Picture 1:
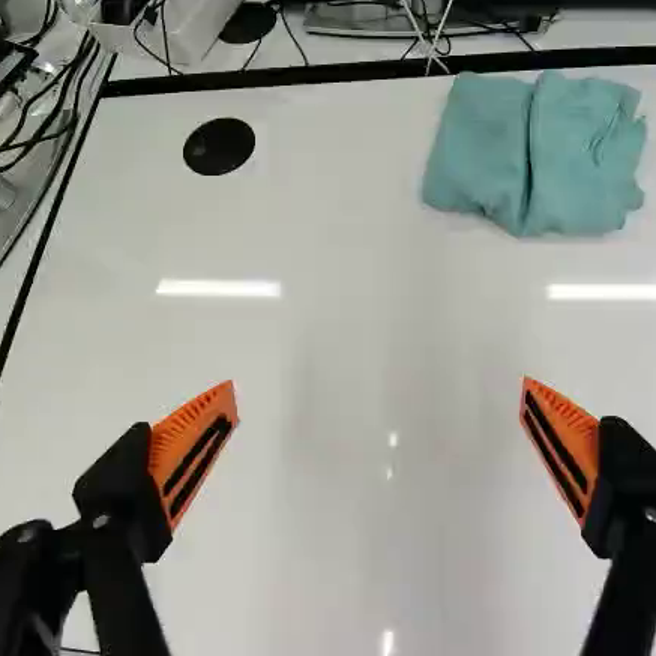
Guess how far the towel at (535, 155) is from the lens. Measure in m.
0.367 metres
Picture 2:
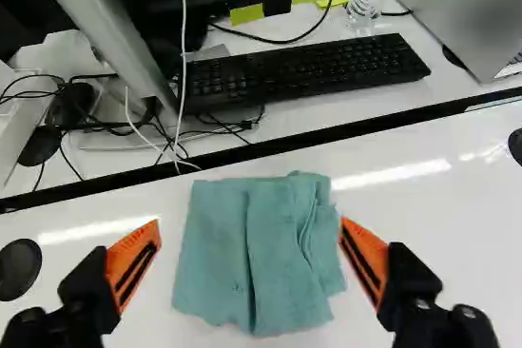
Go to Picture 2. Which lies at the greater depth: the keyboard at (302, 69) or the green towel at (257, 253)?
the keyboard
